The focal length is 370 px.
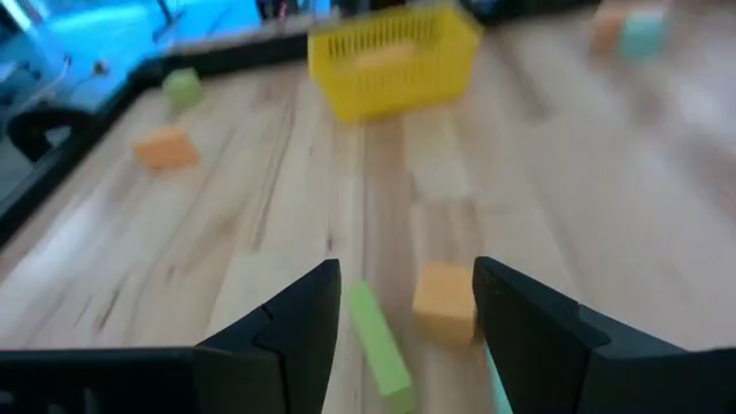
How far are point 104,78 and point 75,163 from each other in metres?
3.359

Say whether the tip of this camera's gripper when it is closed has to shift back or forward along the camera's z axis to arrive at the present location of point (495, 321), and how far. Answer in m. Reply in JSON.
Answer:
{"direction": "back", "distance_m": 0.020}

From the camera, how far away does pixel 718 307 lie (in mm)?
183

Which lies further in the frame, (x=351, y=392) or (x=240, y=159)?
(x=240, y=159)

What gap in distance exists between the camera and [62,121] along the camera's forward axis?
1.387 feet

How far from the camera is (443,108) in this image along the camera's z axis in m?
0.355

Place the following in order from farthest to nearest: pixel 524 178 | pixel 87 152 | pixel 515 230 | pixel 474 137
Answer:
pixel 87 152
pixel 474 137
pixel 524 178
pixel 515 230

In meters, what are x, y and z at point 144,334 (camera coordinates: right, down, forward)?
(-0.143, 0.077, 0.232)

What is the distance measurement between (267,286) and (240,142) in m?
0.193

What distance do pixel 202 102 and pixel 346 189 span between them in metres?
0.278

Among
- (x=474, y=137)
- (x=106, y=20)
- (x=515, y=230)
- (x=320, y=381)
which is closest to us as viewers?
(x=320, y=381)

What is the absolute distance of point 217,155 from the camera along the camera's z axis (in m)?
0.368

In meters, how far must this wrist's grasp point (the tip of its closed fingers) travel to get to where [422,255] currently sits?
0.130

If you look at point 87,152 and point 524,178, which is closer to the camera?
point 524,178

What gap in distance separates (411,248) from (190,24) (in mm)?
4079

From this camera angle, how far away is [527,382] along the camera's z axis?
0.076 meters

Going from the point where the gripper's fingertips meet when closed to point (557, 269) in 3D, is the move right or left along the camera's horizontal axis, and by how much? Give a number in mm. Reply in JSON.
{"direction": "right", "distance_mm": 96}

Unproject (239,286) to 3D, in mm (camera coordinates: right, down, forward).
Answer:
(-87, 50, 245)

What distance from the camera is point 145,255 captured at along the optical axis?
11.16 inches

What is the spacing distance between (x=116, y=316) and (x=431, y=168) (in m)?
0.246

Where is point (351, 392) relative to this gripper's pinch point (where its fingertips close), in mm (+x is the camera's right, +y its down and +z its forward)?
(-20, 72, 76)

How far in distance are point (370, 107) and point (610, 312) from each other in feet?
0.832

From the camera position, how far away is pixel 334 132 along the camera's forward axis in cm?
35.9

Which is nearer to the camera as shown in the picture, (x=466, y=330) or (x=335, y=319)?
(x=335, y=319)

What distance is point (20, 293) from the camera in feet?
0.910

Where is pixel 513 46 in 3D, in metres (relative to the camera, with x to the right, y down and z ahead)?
(0.161, -0.186, 0.420)

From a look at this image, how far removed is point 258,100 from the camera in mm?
438
